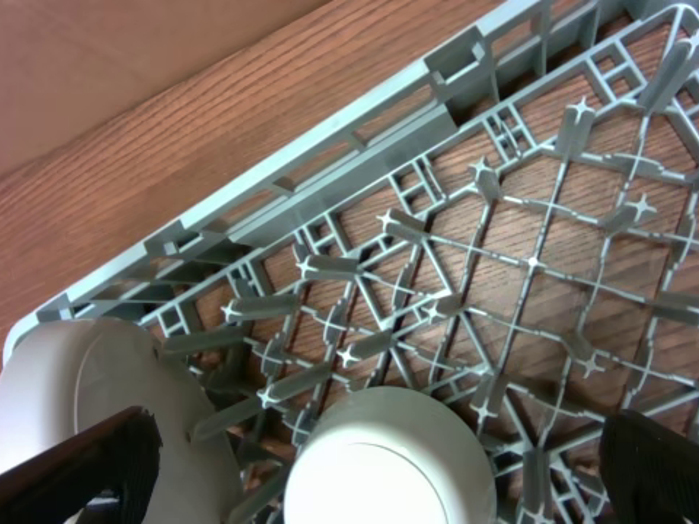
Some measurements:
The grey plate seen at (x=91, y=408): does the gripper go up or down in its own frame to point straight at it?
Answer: Down
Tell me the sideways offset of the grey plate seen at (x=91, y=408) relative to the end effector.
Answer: 12.6 cm left
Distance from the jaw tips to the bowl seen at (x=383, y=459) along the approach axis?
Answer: Approx. 9.8 cm
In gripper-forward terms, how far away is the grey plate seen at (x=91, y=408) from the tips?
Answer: Approx. 8.7 cm
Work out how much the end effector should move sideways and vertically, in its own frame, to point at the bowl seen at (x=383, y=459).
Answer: 0.2 cm right, 11.3 cm down
